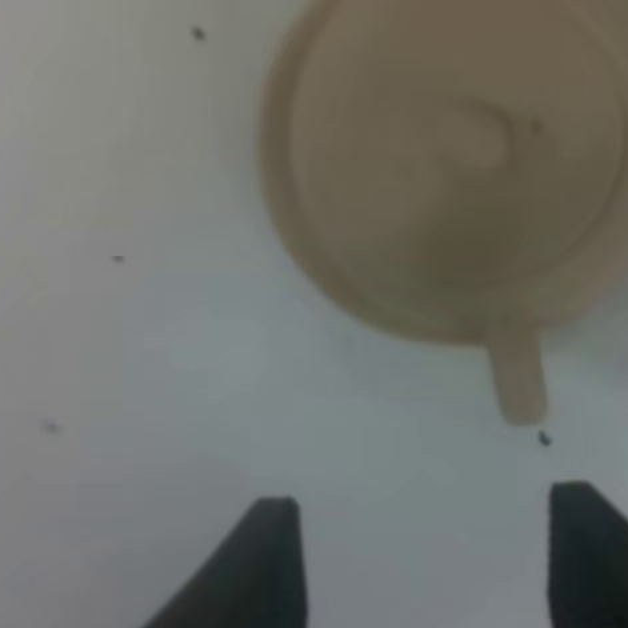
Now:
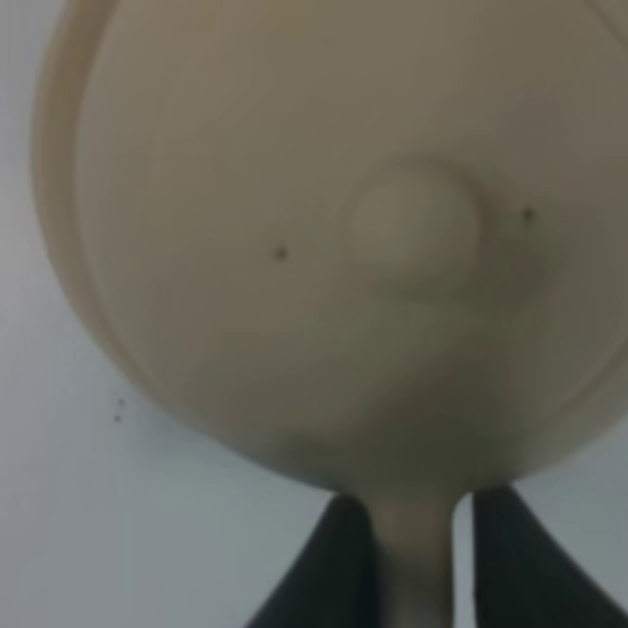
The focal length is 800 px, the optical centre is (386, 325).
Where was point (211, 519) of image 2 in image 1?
[425, 413]
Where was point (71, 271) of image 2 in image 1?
[302, 273]
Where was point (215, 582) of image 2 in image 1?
[439, 455]
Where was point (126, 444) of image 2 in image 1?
[360, 376]
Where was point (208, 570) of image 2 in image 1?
[433, 448]
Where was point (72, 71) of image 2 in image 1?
[275, 153]
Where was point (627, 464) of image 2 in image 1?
out of view
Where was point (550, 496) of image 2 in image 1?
out of view
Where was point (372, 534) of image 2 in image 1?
on the gripper
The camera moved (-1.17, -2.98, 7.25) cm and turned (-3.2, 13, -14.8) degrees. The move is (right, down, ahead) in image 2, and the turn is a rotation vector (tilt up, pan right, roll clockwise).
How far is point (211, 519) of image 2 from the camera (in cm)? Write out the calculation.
In image 1: (425, 413)
Lens distortion: small
Without the rotation = (425, 413) rotated by (3.2, -13, 14.8) degrees = (226, 353)
Shift in y = 353 − 519 = -166 px
Pixels from centre = 353 − 325 = 28 px
Depth = (focal length × move down − pixels from centre × move ahead) ÷ shift = (800 × (-2.98) − 28 × 7.25) ÷ (-166) = (-2384 − 203) ÷ (-166) = -2587 ÷ (-166) = 15.6 cm
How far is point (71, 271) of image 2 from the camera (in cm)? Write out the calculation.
In image 1: (302, 273)
Lens distortion: small
Without the rotation = (302, 273) rotated by (3.2, -13, 14.8) degrees = (135, 179)
Shift in y = 179 − 271 = -92 px
Pixels from centre = 179 − 325 = -146 px
Depth = (focal length × move down − pixels from centre × move ahead) ÷ shift = (800 × (-2.98) − (-146) × 7.25) ÷ (-92) = (-2384 − (-1058.5)) ÷ (-92) = -1325.5 ÷ (-92) = 14.4 cm
